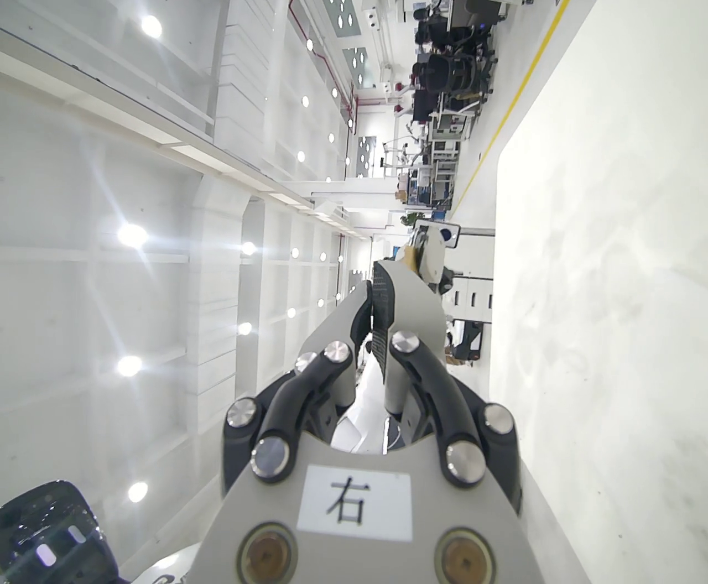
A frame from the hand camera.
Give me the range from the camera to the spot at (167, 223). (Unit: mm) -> 3266 mm
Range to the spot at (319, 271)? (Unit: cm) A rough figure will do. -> 690 cm
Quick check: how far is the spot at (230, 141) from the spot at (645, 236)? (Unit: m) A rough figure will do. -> 4.58 m
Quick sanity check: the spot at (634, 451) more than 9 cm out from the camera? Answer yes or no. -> yes
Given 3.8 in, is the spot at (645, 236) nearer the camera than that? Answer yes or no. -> no
